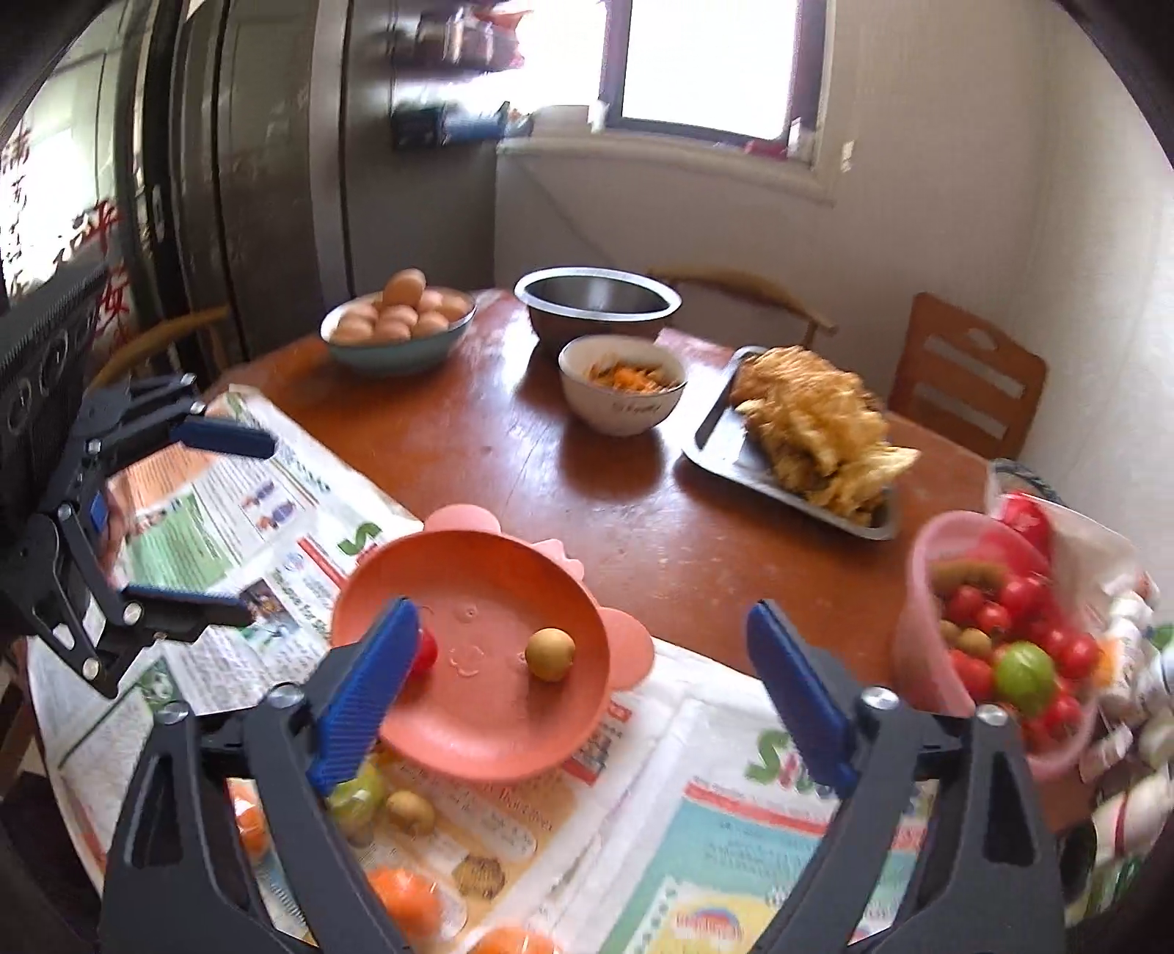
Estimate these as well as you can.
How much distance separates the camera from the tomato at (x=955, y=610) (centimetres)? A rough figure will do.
~23 centimetres.
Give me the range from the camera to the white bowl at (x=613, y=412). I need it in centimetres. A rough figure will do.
~36 centimetres.
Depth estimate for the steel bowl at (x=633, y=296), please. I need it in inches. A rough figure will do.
~21 inches.
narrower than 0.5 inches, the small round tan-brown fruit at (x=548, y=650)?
No.
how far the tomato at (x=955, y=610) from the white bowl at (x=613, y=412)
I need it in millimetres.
~311 millimetres.
